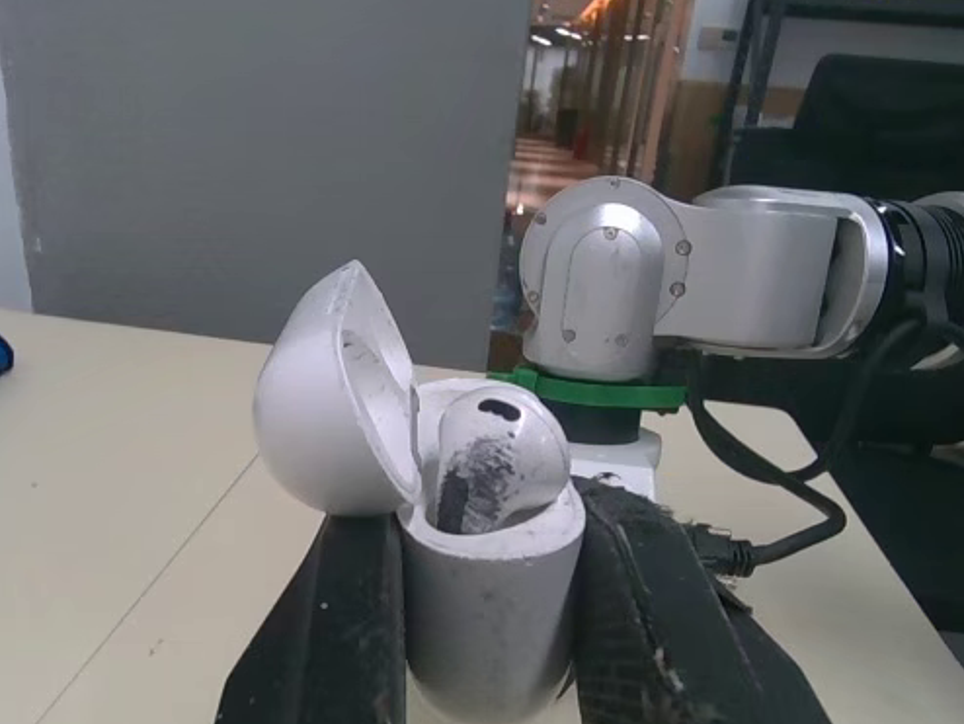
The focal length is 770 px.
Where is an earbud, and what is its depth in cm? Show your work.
Pixel: (502, 442)
Endpoints: (440, 460), (568, 460)
Apparent size = 568 - 440 = 128 px
Physical size: about 1.4 cm
Distance from the camera = focal length * physical size / apparent size = 770 * 1.4 / 128 = 8.4 cm
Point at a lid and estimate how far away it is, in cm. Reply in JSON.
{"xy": [336, 393], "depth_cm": 7.3}
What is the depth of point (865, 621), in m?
0.379
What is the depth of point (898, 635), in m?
0.372
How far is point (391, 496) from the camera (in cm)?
7.6
